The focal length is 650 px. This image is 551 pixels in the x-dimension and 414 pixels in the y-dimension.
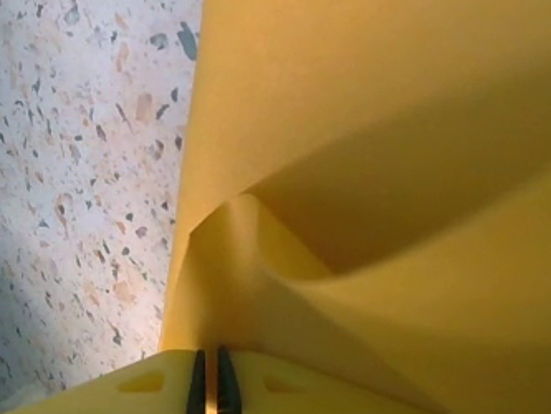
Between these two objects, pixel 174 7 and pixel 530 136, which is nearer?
pixel 530 136

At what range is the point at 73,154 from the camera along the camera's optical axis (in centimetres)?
11.0

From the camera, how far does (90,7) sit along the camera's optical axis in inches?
3.72

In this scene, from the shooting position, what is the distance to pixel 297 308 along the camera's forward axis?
7.9cm

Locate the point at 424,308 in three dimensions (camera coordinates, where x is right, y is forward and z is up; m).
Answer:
(0.015, 0.067, -0.010)

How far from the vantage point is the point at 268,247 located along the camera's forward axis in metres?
0.080

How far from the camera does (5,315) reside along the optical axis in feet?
0.504

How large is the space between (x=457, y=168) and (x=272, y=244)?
2.6 centimetres

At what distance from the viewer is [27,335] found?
148 millimetres

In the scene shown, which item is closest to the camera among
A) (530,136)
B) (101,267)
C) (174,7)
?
(530,136)

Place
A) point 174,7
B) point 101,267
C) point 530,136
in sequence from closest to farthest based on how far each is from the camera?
point 530,136
point 174,7
point 101,267

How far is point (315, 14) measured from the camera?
0.217 ft

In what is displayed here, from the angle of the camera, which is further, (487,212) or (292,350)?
(292,350)

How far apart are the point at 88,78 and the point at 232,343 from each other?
4.7 centimetres

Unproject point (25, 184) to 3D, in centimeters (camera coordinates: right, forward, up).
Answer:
(-5.0, 12.7, 0.4)

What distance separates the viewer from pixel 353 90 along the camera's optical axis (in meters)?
0.066

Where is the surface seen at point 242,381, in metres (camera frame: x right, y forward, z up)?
(-0.004, 0.080, -0.021)

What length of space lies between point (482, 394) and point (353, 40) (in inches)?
1.45

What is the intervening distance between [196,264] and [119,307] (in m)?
0.031

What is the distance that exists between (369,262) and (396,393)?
0.58 inches

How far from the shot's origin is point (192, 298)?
0.093m

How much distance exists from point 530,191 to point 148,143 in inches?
2.20

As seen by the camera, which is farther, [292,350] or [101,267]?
[101,267]
